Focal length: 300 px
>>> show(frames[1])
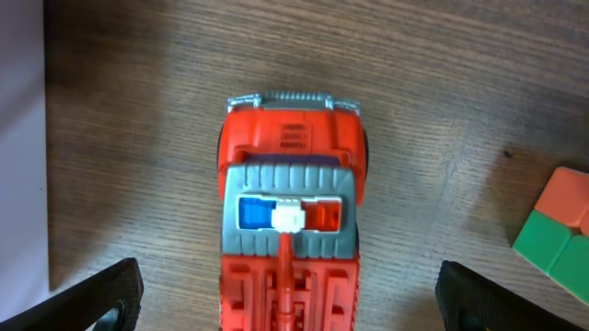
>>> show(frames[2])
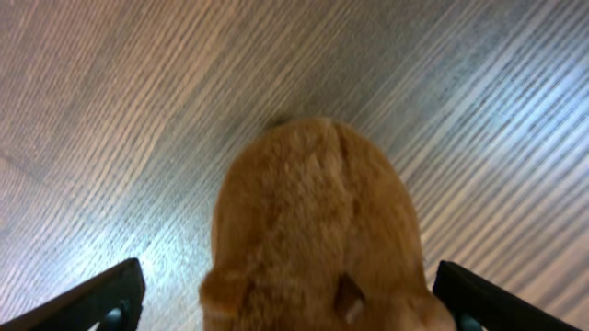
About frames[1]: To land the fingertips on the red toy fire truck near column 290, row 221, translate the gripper 0.0 centimetres left, 2.0 centimetres up and 0.1 centimetres forward.
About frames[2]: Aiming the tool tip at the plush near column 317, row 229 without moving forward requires 0.7 centimetres right and 2.1 centimetres up.
